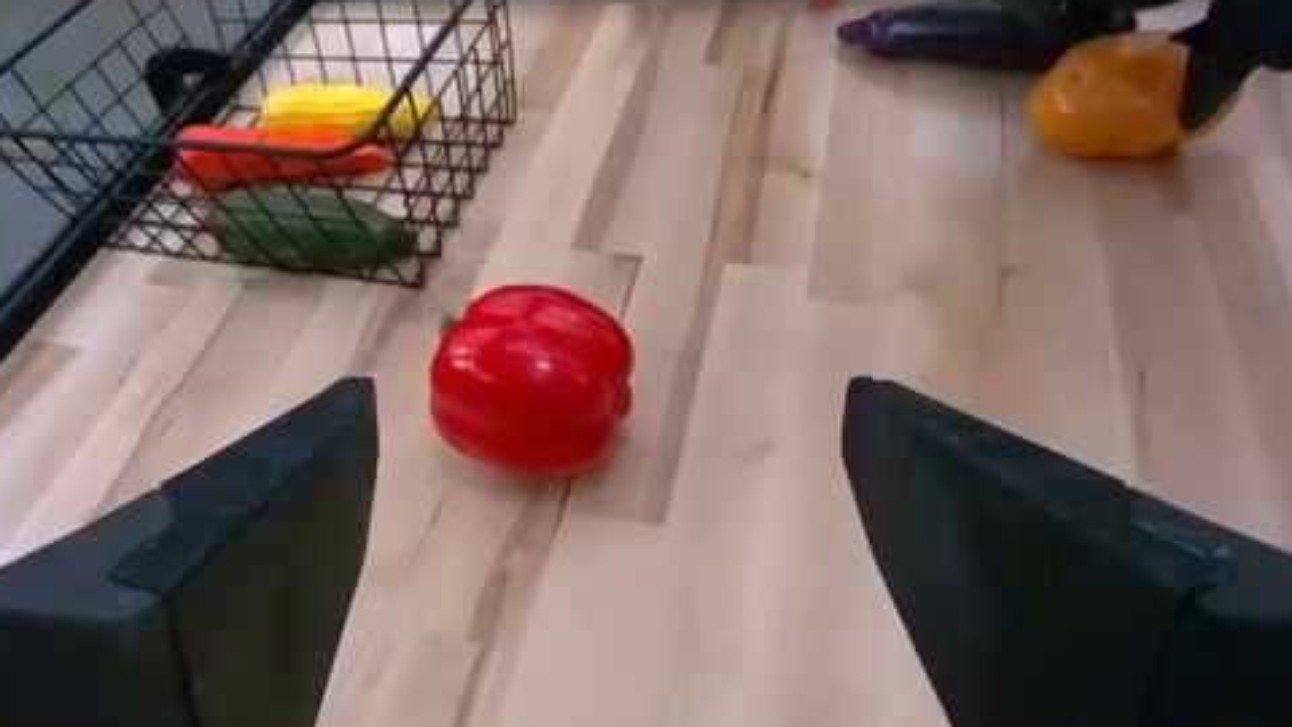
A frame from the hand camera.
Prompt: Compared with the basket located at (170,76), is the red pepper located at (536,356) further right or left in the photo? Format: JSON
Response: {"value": "right"}

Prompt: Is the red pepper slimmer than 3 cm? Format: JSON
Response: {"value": false}

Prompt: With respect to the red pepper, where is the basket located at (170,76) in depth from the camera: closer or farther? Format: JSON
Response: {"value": "farther"}

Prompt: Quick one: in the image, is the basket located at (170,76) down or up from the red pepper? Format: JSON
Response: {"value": "up"}

